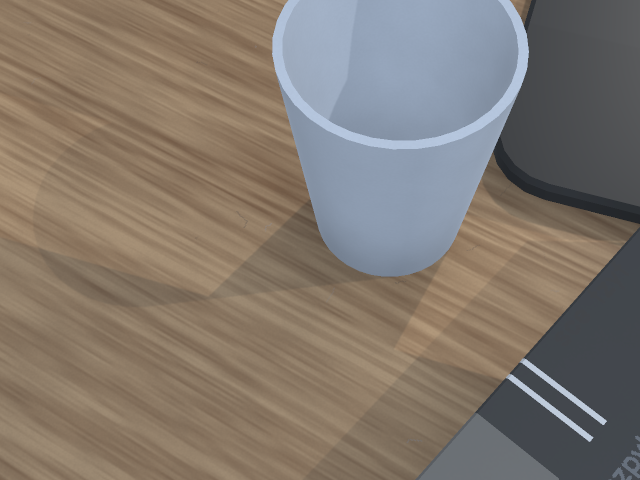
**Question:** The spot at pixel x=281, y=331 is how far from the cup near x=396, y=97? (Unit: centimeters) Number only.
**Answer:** 9.3

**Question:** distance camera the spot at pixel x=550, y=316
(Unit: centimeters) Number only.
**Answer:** 38.4

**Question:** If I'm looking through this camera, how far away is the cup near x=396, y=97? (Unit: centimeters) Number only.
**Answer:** 39.0

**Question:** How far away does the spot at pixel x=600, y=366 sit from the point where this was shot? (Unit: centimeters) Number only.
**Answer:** 30.6

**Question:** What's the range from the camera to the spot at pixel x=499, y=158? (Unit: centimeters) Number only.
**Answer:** 41.1

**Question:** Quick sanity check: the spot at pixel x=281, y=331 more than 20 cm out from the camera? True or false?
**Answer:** true

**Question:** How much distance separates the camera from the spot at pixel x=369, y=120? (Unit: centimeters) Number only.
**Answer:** 39.9

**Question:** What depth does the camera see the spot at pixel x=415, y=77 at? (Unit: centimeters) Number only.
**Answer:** 38.1

